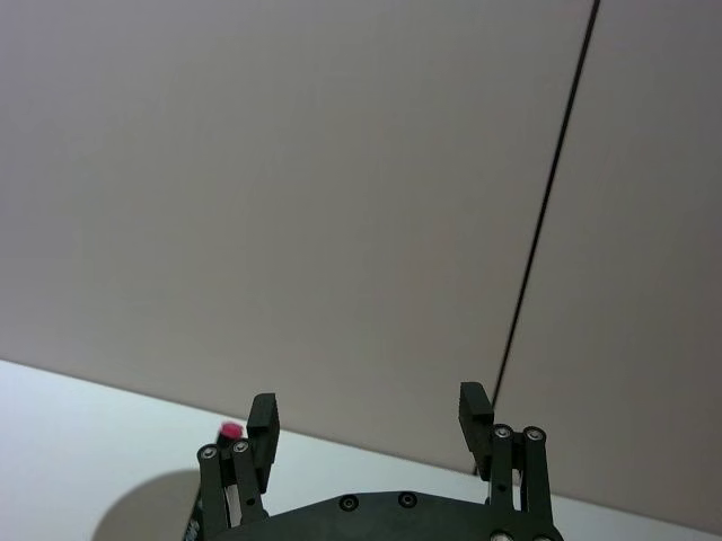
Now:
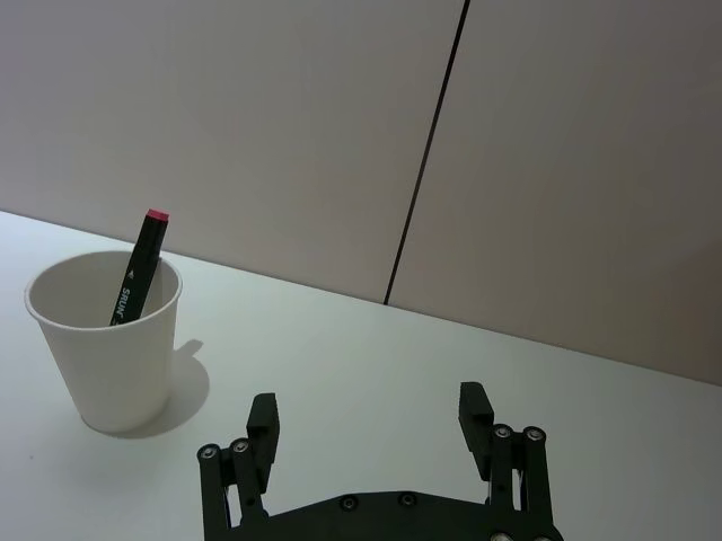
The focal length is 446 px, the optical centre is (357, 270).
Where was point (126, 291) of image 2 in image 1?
out of view
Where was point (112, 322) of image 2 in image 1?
out of view
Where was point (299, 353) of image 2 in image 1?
out of view
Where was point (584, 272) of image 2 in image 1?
out of view
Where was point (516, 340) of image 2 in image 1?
out of view
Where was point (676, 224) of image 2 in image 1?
out of view
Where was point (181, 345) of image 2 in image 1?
out of view
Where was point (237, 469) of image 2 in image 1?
on the gripper
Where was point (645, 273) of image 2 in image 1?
out of view
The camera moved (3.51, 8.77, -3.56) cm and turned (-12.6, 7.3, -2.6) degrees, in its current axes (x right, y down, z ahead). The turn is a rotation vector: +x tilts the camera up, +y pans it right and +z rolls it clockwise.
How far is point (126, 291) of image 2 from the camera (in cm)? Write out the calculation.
In image 1: out of view, so can't triangulate
Depth by eye ≈ 30.9 cm
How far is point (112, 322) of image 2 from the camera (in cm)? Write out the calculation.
In image 1: out of view, so can't triangulate
Depth by eye ≈ 31.2 cm
